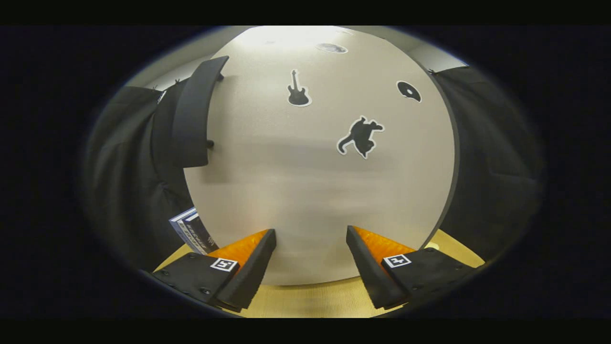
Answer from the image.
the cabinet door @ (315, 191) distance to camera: 6 inches
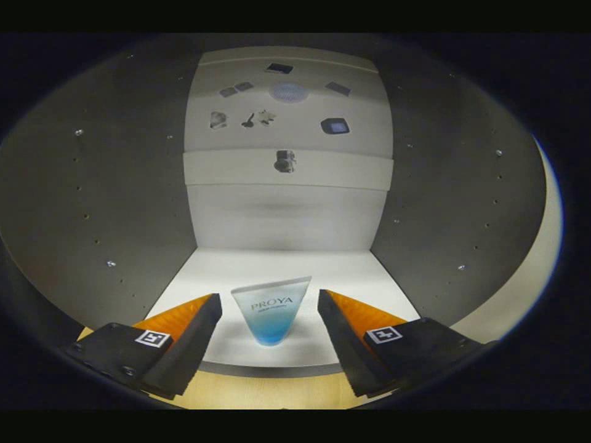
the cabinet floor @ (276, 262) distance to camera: 14 inches
